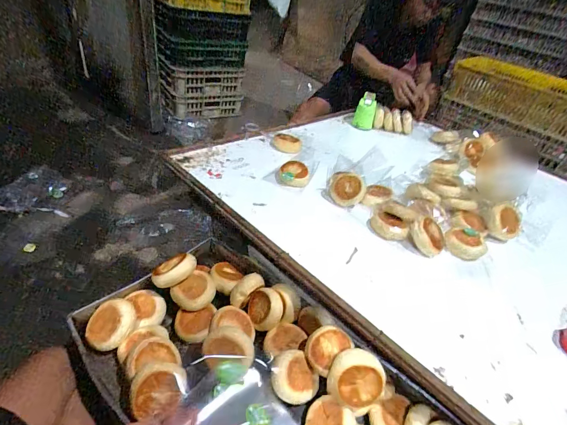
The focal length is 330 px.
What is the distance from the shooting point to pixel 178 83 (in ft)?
6.777

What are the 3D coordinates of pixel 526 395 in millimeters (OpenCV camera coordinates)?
(427, 322, 576)

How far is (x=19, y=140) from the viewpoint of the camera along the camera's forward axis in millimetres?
1147

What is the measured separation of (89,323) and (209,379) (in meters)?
0.268

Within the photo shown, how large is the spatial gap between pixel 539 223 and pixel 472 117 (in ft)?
2.561

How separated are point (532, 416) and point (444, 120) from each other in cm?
137.6

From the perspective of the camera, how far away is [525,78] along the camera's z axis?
1418 mm

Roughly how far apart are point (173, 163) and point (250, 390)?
68.9 centimetres

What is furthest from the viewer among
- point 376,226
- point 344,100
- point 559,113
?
point 344,100

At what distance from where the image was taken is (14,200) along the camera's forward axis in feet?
3.817

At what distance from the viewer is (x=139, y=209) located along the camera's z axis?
1.268 metres

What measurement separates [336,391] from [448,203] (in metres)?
0.634

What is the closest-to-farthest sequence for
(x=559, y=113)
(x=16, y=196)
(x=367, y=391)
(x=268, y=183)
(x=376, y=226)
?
(x=367, y=391) < (x=376, y=226) < (x=268, y=183) < (x=16, y=196) < (x=559, y=113)

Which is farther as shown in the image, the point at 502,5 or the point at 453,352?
the point at 502,5

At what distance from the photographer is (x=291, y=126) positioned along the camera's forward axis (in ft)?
4.946

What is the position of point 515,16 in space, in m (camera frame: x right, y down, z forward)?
(1.282, -1.085, 1.810)

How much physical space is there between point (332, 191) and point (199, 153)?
0.471m

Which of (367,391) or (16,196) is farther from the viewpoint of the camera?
(16,196)

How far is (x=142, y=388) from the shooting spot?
57.4 cm

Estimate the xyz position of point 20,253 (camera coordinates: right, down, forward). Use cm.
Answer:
(-83.6, 13.1, 104.3)

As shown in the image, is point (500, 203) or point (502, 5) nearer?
point (500, 203)

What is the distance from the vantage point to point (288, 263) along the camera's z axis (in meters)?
0.736

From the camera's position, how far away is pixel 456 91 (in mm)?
1546
